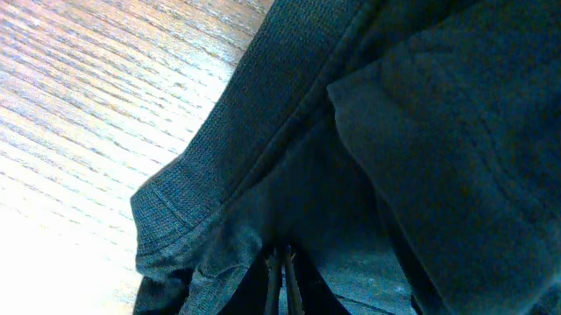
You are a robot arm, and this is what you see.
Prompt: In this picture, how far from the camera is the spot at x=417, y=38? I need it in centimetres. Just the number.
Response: 7.0

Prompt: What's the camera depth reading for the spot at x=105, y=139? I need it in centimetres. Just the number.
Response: 8.9

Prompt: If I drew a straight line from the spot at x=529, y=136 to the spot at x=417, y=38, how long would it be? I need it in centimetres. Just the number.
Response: 4.0

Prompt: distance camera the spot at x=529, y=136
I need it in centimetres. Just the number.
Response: 7.5

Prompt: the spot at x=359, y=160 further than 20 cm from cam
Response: No

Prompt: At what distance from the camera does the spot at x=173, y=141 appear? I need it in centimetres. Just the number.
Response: 8.7

